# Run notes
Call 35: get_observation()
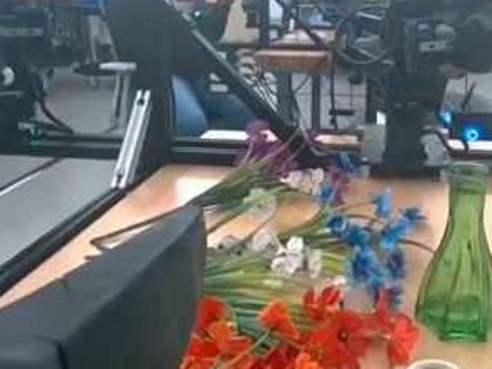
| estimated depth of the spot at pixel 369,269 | 18 inches |
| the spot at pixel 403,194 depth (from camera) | 26 inches |
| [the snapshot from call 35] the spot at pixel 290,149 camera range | 29 inches |
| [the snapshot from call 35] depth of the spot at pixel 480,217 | 15 inches |
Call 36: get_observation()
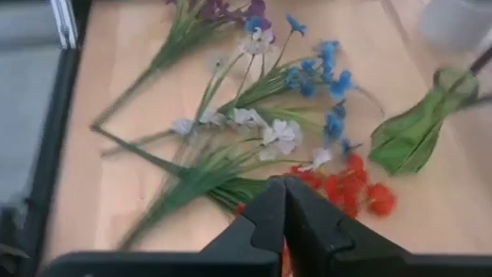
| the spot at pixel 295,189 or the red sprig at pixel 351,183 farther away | The red sprig at pixel 351,183 |
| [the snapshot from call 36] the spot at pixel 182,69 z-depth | 16 inches |
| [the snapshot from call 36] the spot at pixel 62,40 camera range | 17 inches |
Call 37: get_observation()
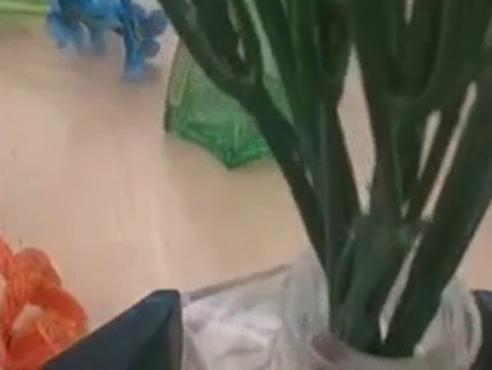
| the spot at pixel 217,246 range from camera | 9 inches |
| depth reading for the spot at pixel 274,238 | 9 inches |
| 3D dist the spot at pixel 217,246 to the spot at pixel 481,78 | 6 inches |
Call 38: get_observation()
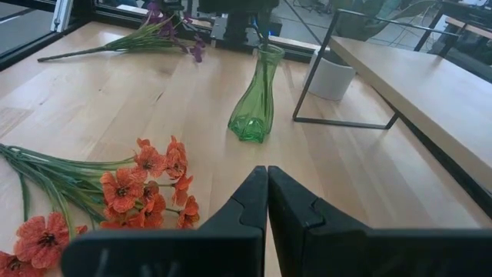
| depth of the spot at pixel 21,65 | 15 inches |
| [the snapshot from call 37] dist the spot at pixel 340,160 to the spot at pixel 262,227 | 6 inches |
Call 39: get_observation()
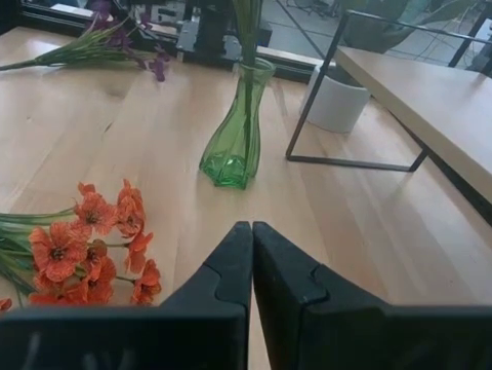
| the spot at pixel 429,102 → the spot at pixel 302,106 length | 12 inches |
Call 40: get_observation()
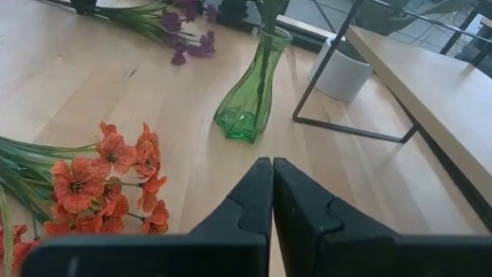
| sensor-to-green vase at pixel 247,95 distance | 14 inches |
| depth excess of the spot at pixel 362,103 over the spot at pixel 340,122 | 3 inches |
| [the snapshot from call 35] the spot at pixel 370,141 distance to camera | 31 inches |
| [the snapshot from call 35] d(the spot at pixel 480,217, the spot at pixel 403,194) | 11 inches |
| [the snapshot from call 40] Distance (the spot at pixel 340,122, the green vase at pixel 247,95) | 8 inches |
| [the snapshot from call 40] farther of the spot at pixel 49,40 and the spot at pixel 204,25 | The spot at pixel 204,25 |
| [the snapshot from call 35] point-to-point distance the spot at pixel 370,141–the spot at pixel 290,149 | 5 inches |
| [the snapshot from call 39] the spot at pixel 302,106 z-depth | 22 inches |
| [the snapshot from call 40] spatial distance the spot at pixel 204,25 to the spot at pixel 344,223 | 23 inches |
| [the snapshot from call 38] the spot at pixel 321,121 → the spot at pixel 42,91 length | 17 inches |
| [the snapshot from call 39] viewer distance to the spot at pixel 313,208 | 15 inches |
